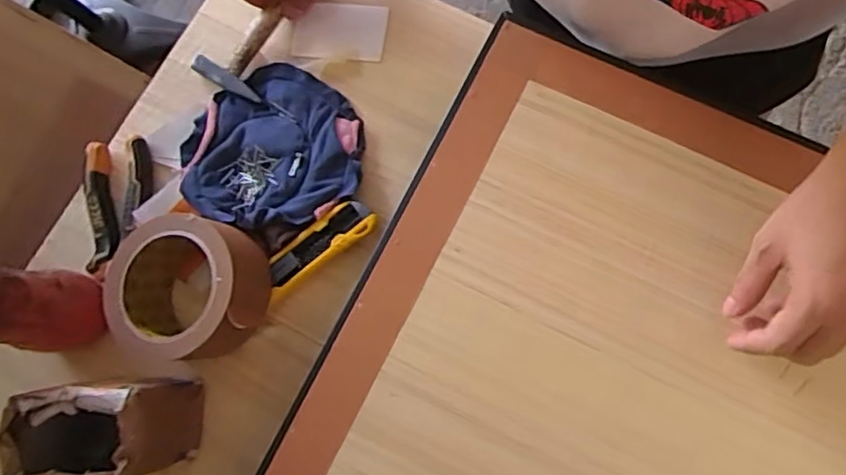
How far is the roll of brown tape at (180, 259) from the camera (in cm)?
47.1
